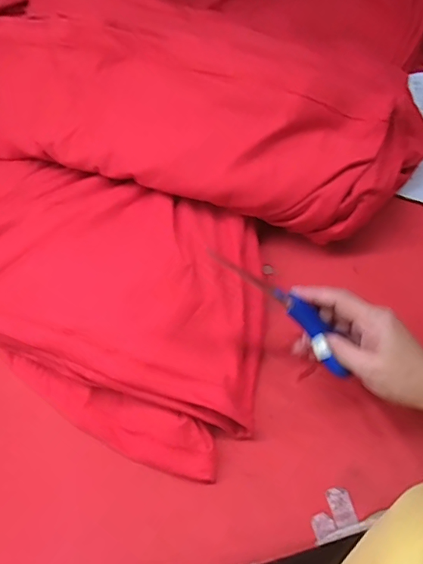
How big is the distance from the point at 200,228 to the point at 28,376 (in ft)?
0.74

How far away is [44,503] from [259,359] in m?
0.24

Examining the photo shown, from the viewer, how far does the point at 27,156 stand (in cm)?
50.8

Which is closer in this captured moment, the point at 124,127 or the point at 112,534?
the point at 112,534

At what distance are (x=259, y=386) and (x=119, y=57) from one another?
0.36 m

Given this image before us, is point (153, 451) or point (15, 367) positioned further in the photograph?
point (15, 367)

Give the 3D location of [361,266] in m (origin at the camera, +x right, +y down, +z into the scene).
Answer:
(0.169, -0.017, 0.501)

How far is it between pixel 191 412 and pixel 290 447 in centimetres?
10.0

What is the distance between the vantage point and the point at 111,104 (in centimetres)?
47.1

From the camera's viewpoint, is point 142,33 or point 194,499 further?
point 142,33

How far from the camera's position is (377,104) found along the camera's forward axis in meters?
0.44

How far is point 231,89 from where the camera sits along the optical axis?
439 mm

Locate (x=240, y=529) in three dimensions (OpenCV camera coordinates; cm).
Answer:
(2.5, 21.1, 38.2)

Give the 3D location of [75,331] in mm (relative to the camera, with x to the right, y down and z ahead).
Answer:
(-128, 47, 426)

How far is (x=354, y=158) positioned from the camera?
0.43 metres

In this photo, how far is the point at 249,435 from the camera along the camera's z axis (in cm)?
41.1

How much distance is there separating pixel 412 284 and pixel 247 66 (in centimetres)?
29.5

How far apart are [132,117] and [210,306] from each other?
8.29 inches

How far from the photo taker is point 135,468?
40.8 cm

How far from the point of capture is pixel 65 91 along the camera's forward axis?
1.594 ft

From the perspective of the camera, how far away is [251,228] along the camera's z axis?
0.49m
